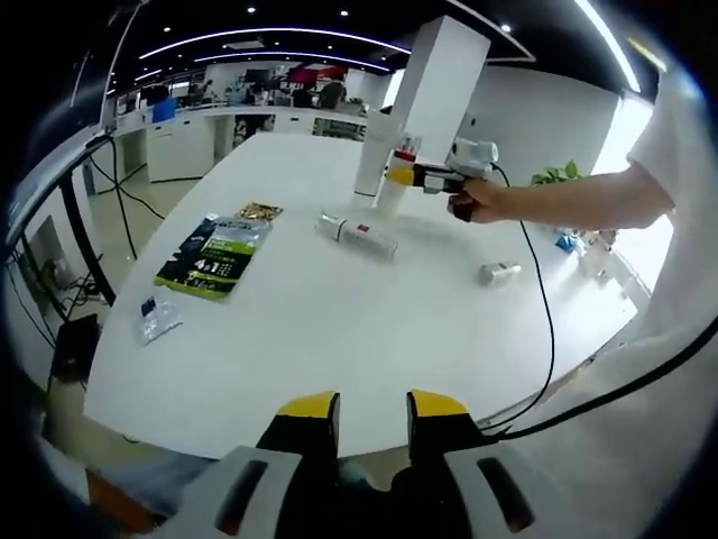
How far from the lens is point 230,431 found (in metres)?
0.131

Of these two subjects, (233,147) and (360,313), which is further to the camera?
(233,147)

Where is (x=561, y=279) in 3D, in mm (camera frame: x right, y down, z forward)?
(541, -15, 508)

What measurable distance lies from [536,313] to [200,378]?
483mm

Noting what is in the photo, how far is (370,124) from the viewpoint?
333 mm

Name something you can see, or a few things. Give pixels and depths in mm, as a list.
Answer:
- small silver jar [498,272]: 348 mm
- tall white tube [370,157]: 371 mm
- bench [314,326]: 225 mm
- green packet [215,256]: 251 mm

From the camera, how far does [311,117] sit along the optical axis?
1821 millimetres

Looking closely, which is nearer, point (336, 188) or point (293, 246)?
point (293, 246)

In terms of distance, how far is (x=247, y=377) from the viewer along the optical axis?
0.168m

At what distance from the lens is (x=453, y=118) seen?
7.361 feet

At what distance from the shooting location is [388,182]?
398mm

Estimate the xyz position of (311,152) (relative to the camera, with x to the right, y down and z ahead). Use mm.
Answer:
(-195, -440, 687)

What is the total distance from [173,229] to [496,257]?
601 mm

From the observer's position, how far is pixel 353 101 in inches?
137.32

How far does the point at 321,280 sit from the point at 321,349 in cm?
9.3

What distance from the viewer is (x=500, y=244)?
0.514 m

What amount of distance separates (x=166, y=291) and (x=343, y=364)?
216 millimetres

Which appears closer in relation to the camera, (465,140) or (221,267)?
(221,267)
